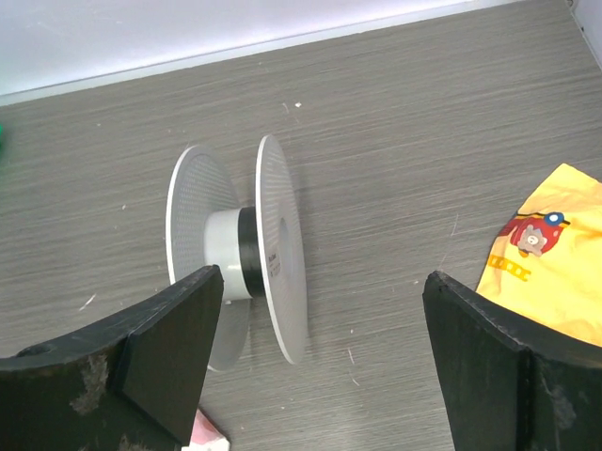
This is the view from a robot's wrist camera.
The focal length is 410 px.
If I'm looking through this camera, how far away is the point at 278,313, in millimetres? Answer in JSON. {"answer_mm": 287}
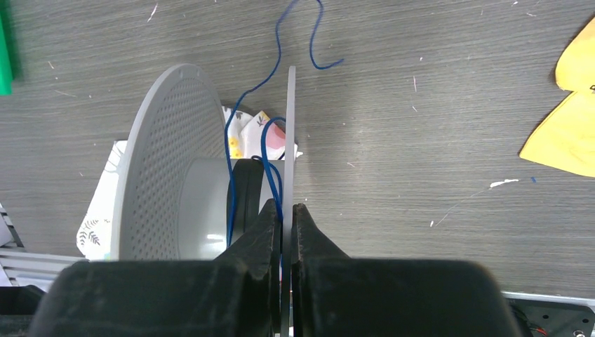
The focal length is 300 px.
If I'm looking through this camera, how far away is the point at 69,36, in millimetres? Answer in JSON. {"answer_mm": 396}
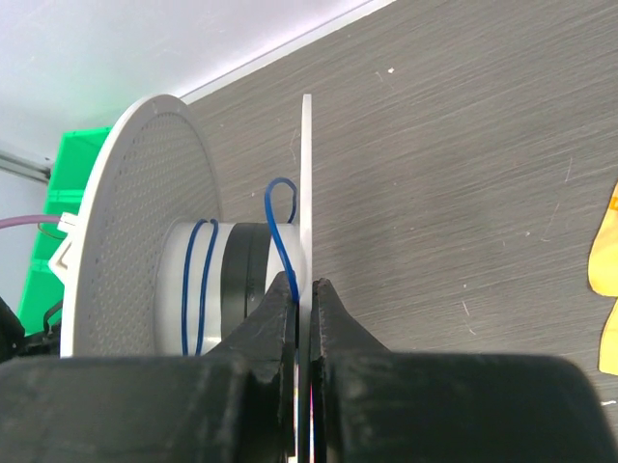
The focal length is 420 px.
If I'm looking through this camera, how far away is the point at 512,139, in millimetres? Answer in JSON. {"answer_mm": 477}
